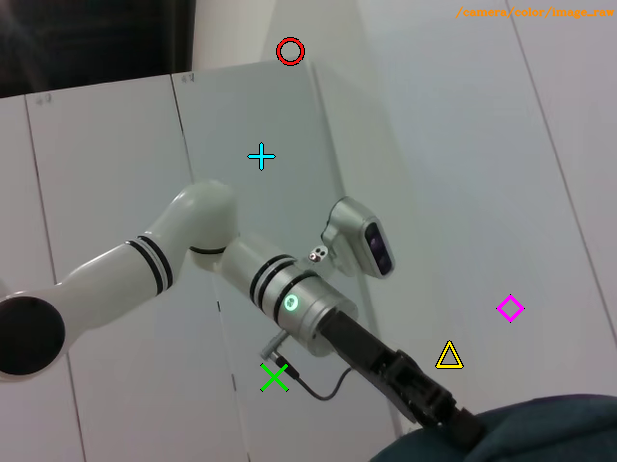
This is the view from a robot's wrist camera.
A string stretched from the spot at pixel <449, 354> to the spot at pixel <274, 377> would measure 55 cm.
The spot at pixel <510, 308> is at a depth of 86 cm.
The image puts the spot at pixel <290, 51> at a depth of 184 cm.
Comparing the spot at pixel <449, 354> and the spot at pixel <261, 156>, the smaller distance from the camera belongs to the spot at pixel <449, 354>.
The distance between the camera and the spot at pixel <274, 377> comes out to 149 cm.
